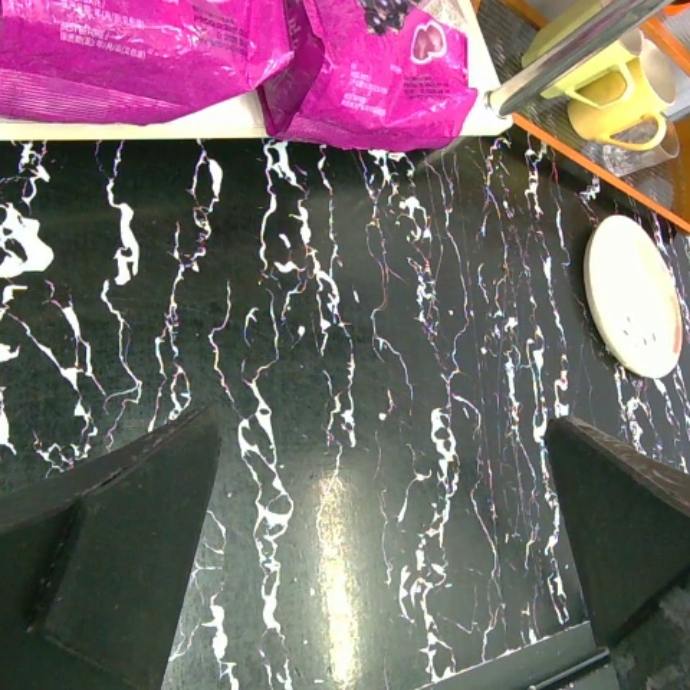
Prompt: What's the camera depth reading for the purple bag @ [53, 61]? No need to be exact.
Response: Around 9 inches

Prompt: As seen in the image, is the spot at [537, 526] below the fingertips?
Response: Yes

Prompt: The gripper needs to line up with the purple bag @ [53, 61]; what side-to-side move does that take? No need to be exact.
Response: 5 inches to the left

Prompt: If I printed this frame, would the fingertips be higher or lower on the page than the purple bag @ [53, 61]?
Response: Lower

